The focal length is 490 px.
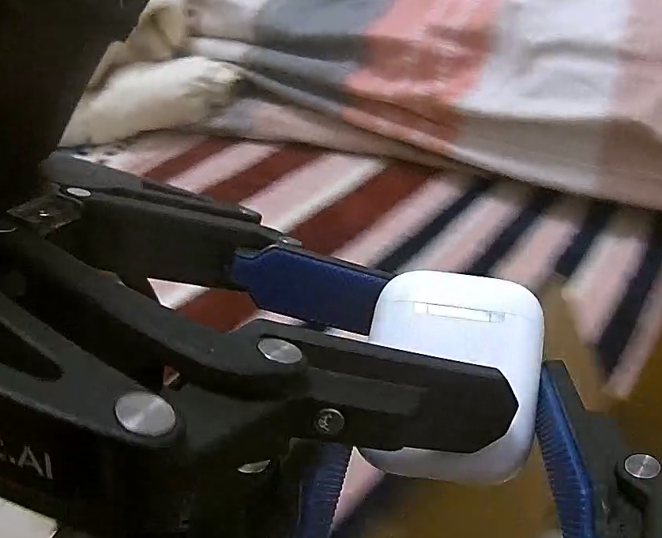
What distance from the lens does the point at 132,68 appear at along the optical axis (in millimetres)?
722

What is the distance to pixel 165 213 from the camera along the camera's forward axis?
11.7cm

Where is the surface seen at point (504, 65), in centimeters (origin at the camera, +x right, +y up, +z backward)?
(18.5, 22.8, -48.3)

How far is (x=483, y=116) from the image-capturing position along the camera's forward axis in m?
0.49

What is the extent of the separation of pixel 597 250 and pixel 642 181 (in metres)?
0.08

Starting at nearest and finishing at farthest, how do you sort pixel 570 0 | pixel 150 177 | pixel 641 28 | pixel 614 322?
pixel 614 322 < pixel 641 28 < pixel 570 0 < pixel 150 177

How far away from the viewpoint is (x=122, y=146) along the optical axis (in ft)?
2.42

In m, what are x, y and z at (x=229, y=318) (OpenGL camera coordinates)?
(-0.090, -0.043, -0.420)

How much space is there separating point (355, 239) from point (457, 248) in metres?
0.10

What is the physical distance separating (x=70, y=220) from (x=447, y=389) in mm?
88

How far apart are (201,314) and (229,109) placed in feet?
1.24

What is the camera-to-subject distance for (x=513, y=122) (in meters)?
0.47

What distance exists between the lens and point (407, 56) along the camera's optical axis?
541mm

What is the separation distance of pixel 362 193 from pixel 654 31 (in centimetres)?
37.8

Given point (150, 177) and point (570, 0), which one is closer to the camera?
point (570, 0)

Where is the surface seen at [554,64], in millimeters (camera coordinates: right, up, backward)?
(228, 218, -441)

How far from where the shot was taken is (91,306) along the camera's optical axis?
2.65 inches

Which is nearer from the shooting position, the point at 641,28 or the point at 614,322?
the point at 614,322

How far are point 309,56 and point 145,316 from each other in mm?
620

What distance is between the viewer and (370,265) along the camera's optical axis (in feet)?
1.48

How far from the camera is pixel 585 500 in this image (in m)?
0.06

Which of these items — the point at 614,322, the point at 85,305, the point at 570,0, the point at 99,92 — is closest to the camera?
the point at 85,305

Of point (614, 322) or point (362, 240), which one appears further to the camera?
point (362, 240)
